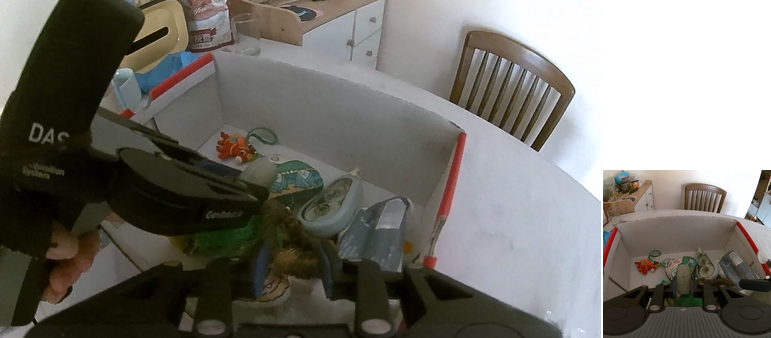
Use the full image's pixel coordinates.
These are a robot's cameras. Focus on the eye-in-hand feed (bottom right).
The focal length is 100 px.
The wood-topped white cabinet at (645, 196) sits 57.3 cm from the camera.
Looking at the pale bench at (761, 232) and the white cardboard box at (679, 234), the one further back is the pale bench.
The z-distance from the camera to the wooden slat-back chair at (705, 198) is 91.8 cm.
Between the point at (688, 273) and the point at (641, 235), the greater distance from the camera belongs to the point at (641, 235).
